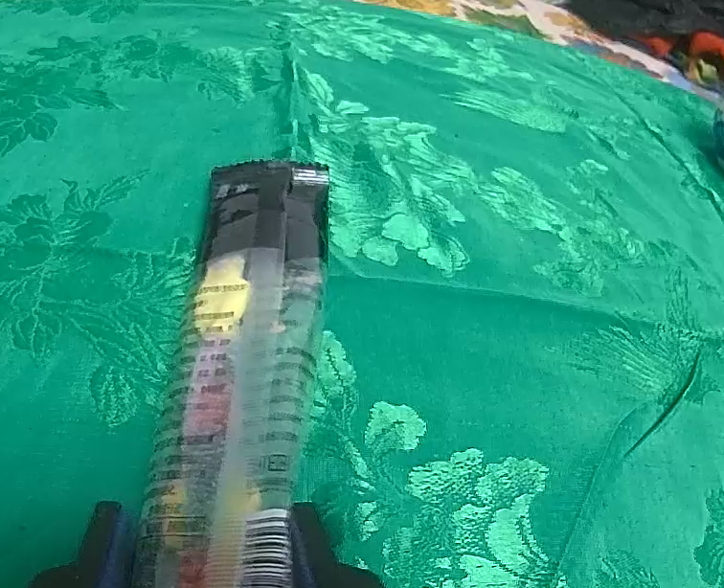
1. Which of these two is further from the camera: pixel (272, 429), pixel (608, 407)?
Pixel (608, 407)
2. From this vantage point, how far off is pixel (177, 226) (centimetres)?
19.2 cm
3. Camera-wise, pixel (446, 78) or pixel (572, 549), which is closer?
Pixel (572, 549)
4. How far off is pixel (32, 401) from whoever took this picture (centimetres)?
13.1 cm
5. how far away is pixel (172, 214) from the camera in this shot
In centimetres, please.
19.7 cm
